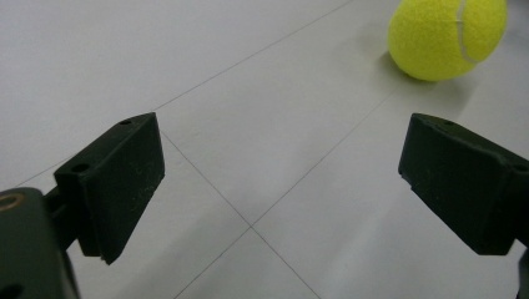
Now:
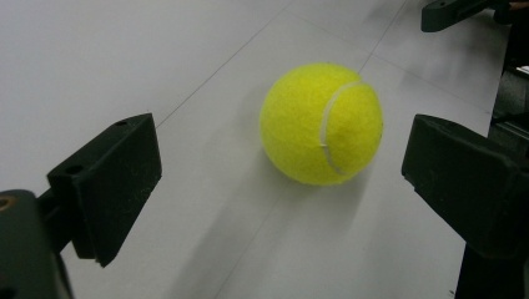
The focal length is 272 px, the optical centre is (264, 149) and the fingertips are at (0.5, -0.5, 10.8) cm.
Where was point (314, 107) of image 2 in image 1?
out of view
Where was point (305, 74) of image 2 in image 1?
out of view
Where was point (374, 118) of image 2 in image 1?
[504, 10]
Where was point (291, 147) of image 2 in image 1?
[427, 25]
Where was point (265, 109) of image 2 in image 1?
[402, 5]
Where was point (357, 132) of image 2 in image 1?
[489, 13]
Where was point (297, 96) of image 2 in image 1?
out of view
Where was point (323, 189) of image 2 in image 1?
[435, 89]
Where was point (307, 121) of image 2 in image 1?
[447, 1]
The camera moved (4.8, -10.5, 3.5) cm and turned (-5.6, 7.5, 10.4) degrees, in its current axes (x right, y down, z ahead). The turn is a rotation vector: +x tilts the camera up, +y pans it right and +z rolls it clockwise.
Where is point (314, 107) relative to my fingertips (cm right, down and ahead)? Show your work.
Same point in image 1: out of view, so can't triangulate
Estimated depth ≈ 12.3 cm
Right of the camera = (x - centre x) · depth / focal length = (314 - 264) · 12.3 / 272 = 2.3 cm
Down from the camera = (y - centre y) · depth / focal length = (107 - 149) · 12.3 / 272 = -1.9 cm
Offset = (right, down, depth) - fingertips = (2.3, -1.9, 12.3) - (0.5, -0.5, 10.8) = (1.8, -1.4, 1.5) cm
Between the fingers? no
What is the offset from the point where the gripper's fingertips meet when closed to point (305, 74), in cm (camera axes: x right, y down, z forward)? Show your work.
Same point in image 1: out of view, so can't triangulate
Estimated depth ≈ 13.3 cm
Right of the camera = (x - centre x) · depth / focal length = (305 - 264) · 13.3 / 272 = 2.0 cm
Down from the camera = (y - centre y) · depth / focal length = (74 - 149) · 13.3 / 272 = -3.7 cm
Offset = (right, down, depth) - fingertips = (2.0, -3.7, 13.3) - (0.5, -0.5, 10.8) = (1.5, -3.2, 2.5) cm
Between the fingers? no
